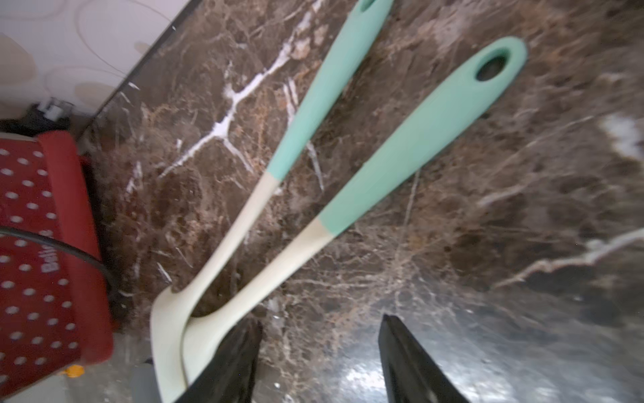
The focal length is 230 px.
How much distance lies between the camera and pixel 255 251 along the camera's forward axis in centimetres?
17.2

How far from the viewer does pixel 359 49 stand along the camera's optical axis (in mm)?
111

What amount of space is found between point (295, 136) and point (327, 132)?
0.068ft

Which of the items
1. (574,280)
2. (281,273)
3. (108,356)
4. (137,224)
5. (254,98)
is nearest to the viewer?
(574,280)

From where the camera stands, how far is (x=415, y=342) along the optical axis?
0.252 feet

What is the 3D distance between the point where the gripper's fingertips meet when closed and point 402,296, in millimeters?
52

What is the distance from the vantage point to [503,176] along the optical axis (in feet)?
0.324

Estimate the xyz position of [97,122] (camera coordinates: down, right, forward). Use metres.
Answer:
(-0.090, -0.278, 0.279)

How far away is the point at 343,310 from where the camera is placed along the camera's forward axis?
14.1cm

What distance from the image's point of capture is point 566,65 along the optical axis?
0.087 m

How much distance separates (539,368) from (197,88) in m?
0.267

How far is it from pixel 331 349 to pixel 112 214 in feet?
1.015

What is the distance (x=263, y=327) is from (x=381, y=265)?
0.110 meters

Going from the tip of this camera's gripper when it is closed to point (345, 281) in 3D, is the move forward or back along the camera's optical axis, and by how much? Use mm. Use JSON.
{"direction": "forward", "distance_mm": 44}

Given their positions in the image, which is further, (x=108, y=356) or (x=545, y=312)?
(x=108, y=356)

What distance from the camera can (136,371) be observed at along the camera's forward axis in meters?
0.282

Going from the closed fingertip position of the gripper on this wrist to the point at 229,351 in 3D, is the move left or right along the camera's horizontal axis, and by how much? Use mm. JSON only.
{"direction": "left", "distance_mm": 30}

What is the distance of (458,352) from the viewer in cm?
11.3

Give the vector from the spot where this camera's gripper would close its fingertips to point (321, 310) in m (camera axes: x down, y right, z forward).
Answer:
(0.017, 0.000, 0.053)

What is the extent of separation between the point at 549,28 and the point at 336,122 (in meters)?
0.094

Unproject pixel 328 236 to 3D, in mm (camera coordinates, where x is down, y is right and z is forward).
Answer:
(19, 4, 123)

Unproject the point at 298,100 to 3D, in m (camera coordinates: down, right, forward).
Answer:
(-0.059, -0.014, 0.143)

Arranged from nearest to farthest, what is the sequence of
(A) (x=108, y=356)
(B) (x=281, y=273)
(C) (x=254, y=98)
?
(B) (x=281, y=273), (C) (x=254, y=98), (A) (x=108, y=356)

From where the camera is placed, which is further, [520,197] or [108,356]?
[108,356]

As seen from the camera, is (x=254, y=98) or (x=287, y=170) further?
(x=254, y=98)

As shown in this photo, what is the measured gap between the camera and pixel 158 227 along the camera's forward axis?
0.767 feet
